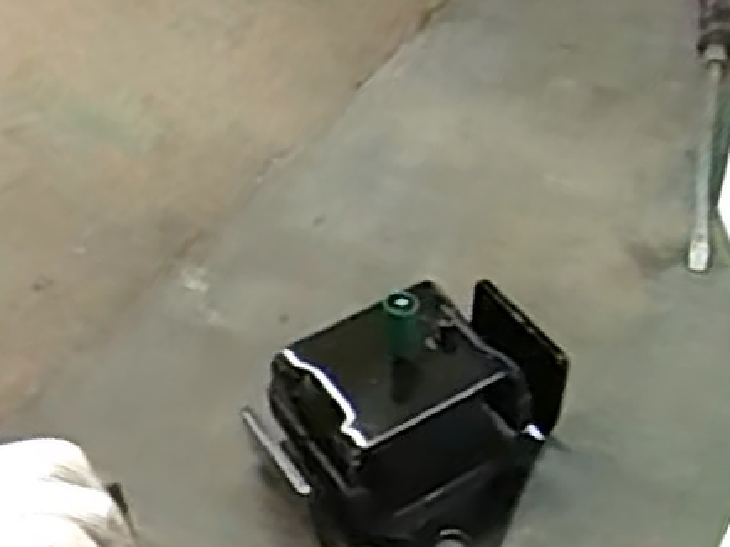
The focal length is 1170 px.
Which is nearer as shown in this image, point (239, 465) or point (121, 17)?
point (239, 465)

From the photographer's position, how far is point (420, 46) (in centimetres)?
64.3

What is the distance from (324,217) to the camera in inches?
21.38

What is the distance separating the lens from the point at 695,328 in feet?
1.583

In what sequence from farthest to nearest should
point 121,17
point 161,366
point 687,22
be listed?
point 121,17, point 687,22, point 161,366

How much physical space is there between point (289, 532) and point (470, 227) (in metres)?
0.174

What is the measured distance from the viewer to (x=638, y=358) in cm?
47.3

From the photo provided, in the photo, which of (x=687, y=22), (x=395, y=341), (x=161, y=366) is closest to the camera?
(x=395, y=341)

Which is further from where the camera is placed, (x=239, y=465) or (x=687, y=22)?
(x=687, y=22)

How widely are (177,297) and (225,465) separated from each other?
3.84 inches

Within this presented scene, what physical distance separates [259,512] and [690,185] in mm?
258

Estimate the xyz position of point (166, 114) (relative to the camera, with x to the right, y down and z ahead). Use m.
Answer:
(-0.109, -0.088, 0.655)

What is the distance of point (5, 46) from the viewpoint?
0.711 metres

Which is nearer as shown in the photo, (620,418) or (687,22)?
(620,418)

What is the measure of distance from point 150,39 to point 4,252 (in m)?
0.205

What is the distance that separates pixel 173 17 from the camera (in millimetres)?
741

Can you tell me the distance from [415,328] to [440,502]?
0.066 m

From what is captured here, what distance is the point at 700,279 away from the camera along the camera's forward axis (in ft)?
1.641

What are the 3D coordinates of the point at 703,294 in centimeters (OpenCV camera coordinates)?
(14.5, 0.9, 49.6)

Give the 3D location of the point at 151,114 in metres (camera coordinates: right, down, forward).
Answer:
(-0.117, -0.087, 0.651)

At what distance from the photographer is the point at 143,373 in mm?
488

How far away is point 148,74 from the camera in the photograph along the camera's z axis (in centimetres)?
68.7

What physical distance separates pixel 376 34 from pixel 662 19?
0.537 feet
